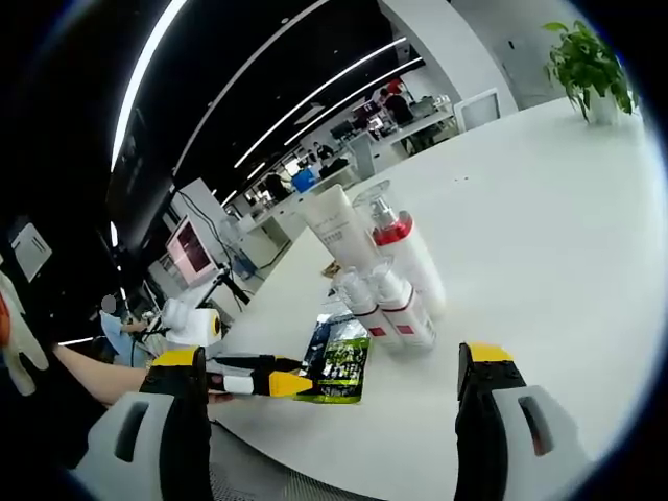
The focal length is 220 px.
Q1. Tell me the distance from the camera to the sachet at (339,360). (in inches)
A1. Maybe 10.7 inches.

Q2. Checking: how far is the tube at (339,224) from my camera right now in inches?
A2. Close to 8.9 inches.

Q3. Please tell me the depth of the small bottles at (386,308) as seen from the camera. (in inches)
A3. Estimated at 7.3 inches.

Q4. Kindly provide the distance between the small bottles at (386,308) and point (491,230). (in inches)
A4. Close to 9.4 inches.

Q5. From the camera, how far is point (223,388) in inches?
A5. The camera is 7.6 inches from point (223,388).

Q6. Measure the straight-line distance from the tube at (339,224) to the sachet at (339,360). (in inches)
A6. I get 7.1 inches.

